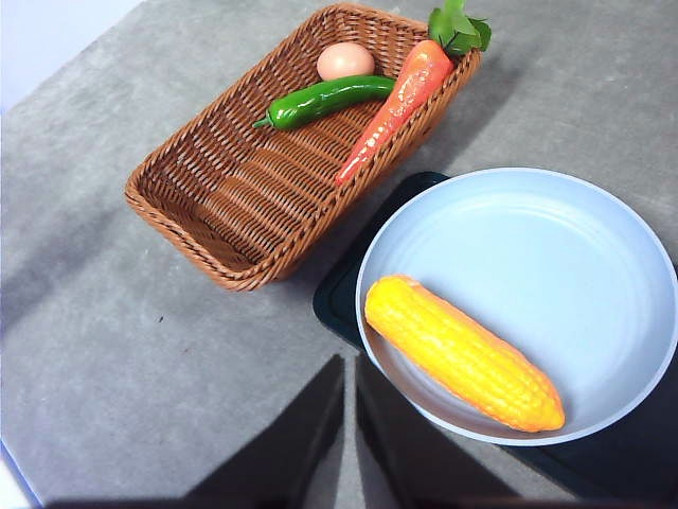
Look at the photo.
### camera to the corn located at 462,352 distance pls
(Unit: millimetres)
Close to 279 mm.

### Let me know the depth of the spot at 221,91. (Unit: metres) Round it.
The camera is 0.56 m from the spot at 221,91.

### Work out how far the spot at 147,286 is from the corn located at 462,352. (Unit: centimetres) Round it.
Best guess: 29 cm.

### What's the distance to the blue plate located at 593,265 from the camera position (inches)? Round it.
About 13 in from the camera.

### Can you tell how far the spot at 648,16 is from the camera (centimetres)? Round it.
Approximately 45 cm.

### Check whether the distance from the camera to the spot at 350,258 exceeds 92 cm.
no

